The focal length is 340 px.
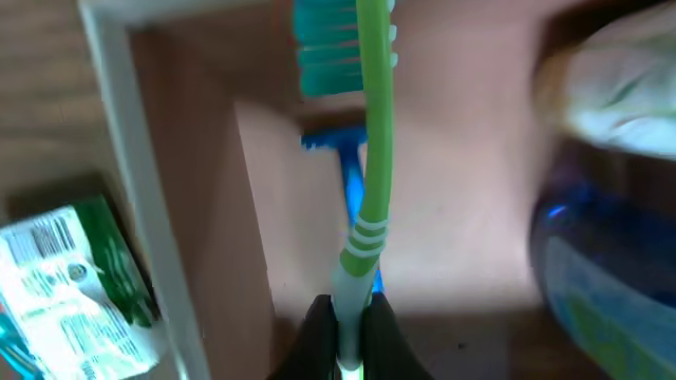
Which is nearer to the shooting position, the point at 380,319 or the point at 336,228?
the point at 380,319

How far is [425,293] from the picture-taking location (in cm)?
18.4

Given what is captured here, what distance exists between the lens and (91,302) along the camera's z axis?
0.490 feet

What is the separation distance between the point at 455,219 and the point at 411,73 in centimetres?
7.5

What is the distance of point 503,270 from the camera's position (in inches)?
7.16

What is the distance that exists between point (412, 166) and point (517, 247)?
0.072m

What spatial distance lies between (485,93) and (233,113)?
4.65 inches

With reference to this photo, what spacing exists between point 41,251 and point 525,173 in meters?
0.223

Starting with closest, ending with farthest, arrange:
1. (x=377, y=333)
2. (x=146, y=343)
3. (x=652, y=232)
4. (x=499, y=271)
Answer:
(x=377, y=333), (x=652, y=232), (x=146, y=343), (x=499, y=271)

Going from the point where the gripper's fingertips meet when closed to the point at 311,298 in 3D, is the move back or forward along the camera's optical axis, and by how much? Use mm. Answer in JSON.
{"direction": "forward", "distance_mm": 88}

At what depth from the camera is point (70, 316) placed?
0.150m

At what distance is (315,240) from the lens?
175 mm

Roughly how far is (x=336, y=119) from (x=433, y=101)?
46mm

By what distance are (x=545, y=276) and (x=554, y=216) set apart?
0.029m

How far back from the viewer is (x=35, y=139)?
6.37 inches

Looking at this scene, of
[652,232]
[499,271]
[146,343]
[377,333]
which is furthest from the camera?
[499,271]

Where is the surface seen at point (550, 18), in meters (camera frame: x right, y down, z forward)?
(0.095, -0.078, 0.153)

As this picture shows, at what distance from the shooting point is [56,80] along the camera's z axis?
0.156m

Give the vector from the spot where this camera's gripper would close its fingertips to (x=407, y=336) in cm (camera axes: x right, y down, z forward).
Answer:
(3.8, 4.7, 9.5)

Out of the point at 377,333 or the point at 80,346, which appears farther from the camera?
the point at 80,346

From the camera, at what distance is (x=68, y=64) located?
15.4 cm

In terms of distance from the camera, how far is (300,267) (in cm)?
17.9

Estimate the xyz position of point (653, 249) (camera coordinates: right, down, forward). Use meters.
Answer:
(0.119, 0.022, 0.129)

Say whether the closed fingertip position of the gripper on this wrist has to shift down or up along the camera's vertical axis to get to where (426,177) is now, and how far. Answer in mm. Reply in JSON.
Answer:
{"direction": "up", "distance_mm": 40}

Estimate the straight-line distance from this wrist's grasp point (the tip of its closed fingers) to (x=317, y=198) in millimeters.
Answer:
81

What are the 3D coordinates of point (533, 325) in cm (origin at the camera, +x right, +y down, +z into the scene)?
(10.8, 7.5, 19.0)
